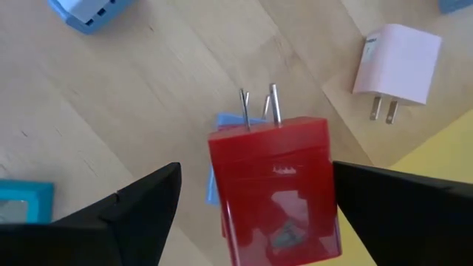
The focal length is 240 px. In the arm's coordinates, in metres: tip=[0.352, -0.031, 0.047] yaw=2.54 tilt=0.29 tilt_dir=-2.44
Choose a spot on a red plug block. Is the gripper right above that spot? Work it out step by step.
Red plug block: pixel (273, 185)
Spot straight below the gripper: (259, 172)
Offset right in the picture ≈ 0.002 m
Offset up in the picture ≈ 0.000 m
Picture right, in the arm's axes = (cos(yaw), sin(yaw)) = (cos(2.54), sin(2.54)) = (-0.824, 0.566)
Picture up, in the arm's axes = (-sin(yaw), cos(yaw)) = (-0.566, -0.824)
Move = offset right * picture right + offset up * picture up = 0.002 * (-0.824, 0.566) + 0.000 * (-0.566, -0.824) = (-0.002, 0.001) m
Goal = tip + move = (0.352, -0.031) + (-0.002, 0.001) = (0.350, -0.030) m
Length of the move = sqrt((-0.002)^2 + 0.001^2) = 0.002 m
Lined up (within 0.02 m)? 0.002 < 0.02, so yes
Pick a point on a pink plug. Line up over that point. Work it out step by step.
Pink plug: pixel (399, 63)
Spot straight below the gripper: (259, 172)
Offset right in the picture ≈ 0.094 m
Offset up in the picture ≈ 0.058 m
Picture right, in the arm's axes = (cos(yaw), sin(yaw)) = (cos(2.54), sin(2.54)) = (-0.824, 0.566)
Picture up, in the arm's axes = (-sin(yaw), cos(yaw)) = (-0.566, -0.824)
Move = offset right * picture right + offset up * picture up = 0.094 * (-0.824, 0.566) + 0.058 * (-0.566, -0.824) = (-0.110, 0.005) m
Goal = tip + move = (0.352, -0.031) + (-0.110, 0.005) = (0.242, -0.026) m
Length of the move = sqrt((-0.110)^2 + 0.005^2) = 0.110 m
Lined up before the move (within 0.02 m)? 0.110 >= 0.02, so no
